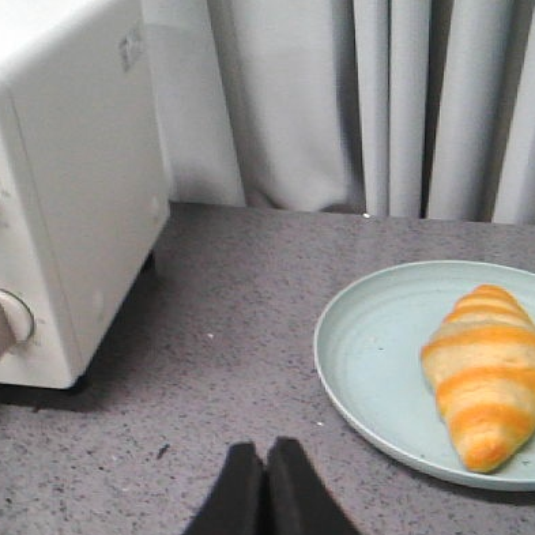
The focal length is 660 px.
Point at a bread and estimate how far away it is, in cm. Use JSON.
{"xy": [498, 375], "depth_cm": 36.6}
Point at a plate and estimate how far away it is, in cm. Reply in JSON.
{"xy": [373, 327], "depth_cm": 46.4}
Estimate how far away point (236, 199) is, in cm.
63.2
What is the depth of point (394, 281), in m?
0.484
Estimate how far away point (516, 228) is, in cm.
57.9
